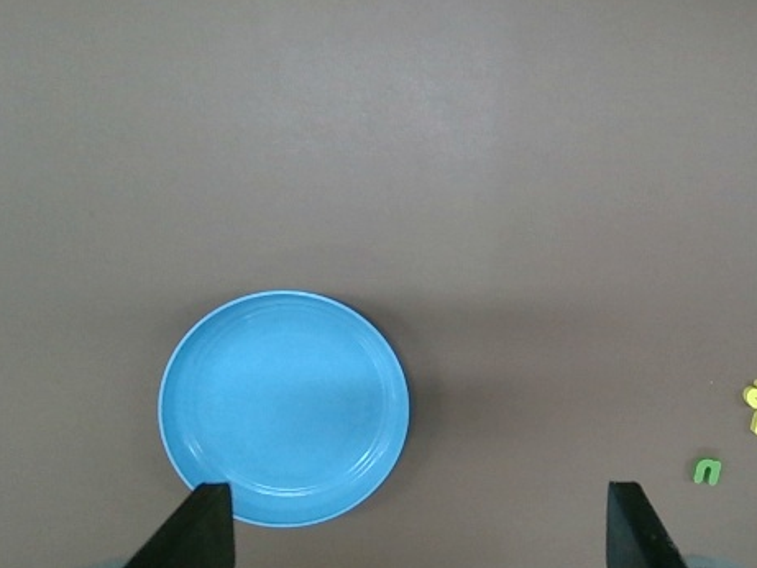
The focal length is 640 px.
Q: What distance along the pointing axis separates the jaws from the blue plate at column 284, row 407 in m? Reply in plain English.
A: It's 0.36 m.
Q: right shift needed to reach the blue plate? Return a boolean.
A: False
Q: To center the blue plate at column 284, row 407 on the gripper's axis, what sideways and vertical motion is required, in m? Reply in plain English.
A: The gripper should go 0.14 m left and 0.10 m down.
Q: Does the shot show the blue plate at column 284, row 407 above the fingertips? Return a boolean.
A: True.
